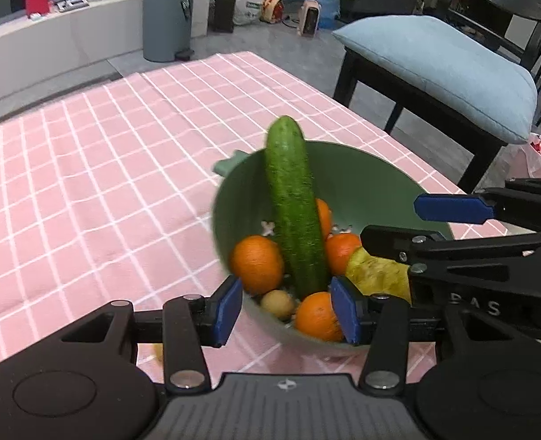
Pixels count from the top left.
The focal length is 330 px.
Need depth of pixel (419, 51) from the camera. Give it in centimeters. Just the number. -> 52.6
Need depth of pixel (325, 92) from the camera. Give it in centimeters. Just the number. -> 141.6
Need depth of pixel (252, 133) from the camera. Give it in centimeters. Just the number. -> 42.9
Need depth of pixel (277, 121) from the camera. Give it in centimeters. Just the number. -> 26.3
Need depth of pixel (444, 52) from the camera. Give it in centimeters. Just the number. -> 53.3
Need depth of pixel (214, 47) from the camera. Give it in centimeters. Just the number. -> 160.6
